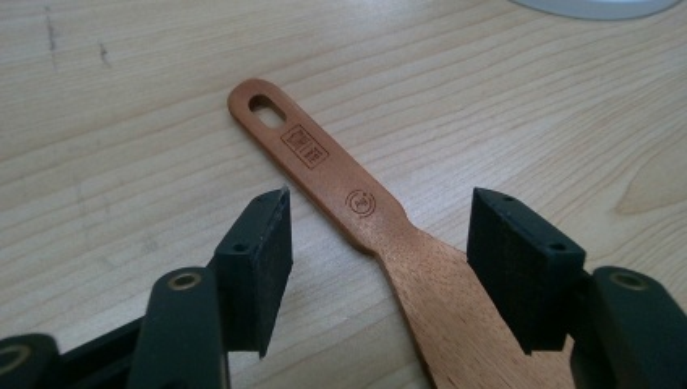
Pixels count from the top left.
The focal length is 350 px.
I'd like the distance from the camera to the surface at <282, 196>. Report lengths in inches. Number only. 3.9
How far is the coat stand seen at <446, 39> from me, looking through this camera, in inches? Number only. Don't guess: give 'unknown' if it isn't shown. unknown
